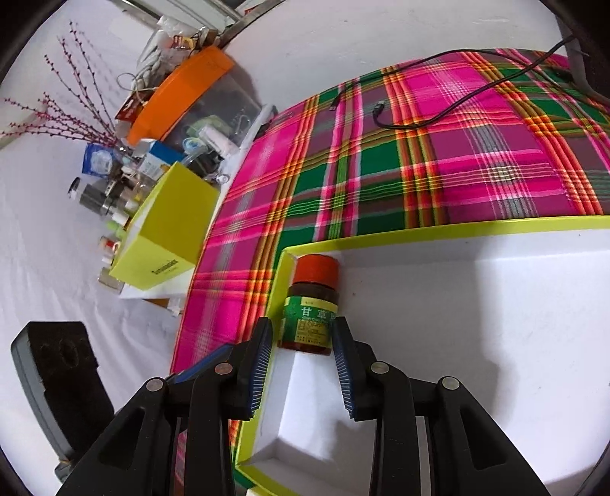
Quick one: the surface at x=153, y=304 nearer the lens than the surface at x=413, y=277? Yes or no?
=> no
Identify the one closer to the camera: the surface at x=389, y=375 or the surface at x=329, y=401.
=> Between the surface at x=389, y=375 and the surface at x=329, y=401, the one closer to the camera is the surface at x=389, y=375.
Is the surface at x=302, y=128 more remote from the camera than the surface at x=279, y=463? Yes or no?
=> yes
distance the surface at x=153, y=304 and the surface at x=279, y=463
=> Measured point to point, the surface at x=153, y=304 and the surface at x=279, y=463 are 95.9 centimeters apart.
